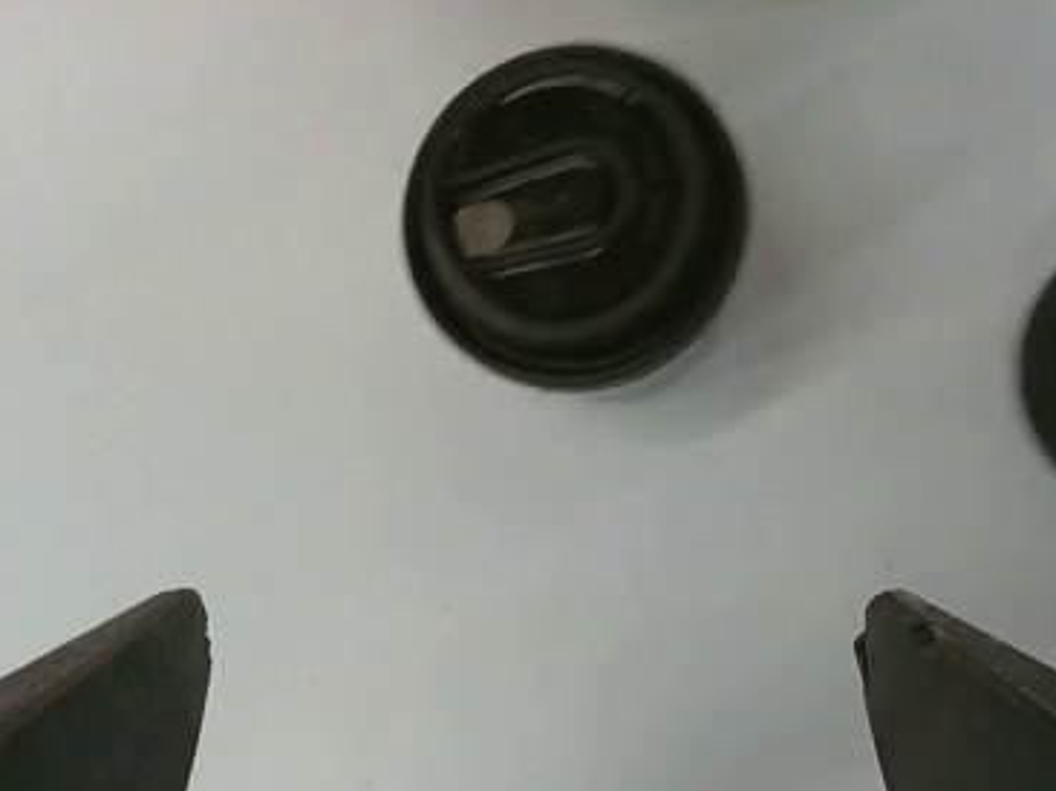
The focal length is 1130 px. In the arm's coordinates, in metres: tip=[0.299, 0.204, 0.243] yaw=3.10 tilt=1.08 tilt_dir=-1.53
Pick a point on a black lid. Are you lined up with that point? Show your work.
Black lid: pixel (575, 191)
Going straight down, the gripper lands at: (642, 664)
Offset right in the picture ≈ -0.007 m
Offset up in the picture ≈ 0.112 m
Picture right, in the arm's axes = (cos(yaw), sin(yaw)) = (cos(3.10), sin(3.10)) = (-0.999, 0.042)
Picture up, in the arm's axes = (-sin(yaw), cos(yaw)) = (-0.042, -0.999)
Move = offset right × picture right + offset up × picture up = -0.007 × (-0.999, 0.042) + 0.112 × (-0.042, -0.999) = (0.002, -0.112) m
New position = tip + move = (0.299, 0.204) + (0.002, -0.112) = (0.301, 0.092) m
Distance to move = √(0.002² + (-0.112)²) = 0.112 m
Lined up (within 0.02 m)? 0.112 ≥ 0.02, so no
